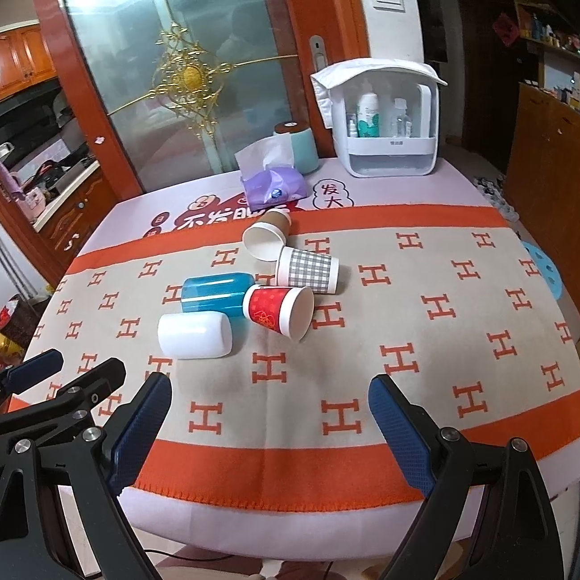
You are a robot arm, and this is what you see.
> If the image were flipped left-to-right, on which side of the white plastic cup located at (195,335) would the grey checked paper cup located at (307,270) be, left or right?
left
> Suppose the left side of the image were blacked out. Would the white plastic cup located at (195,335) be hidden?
yes
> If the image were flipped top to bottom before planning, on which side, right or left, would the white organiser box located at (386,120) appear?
right
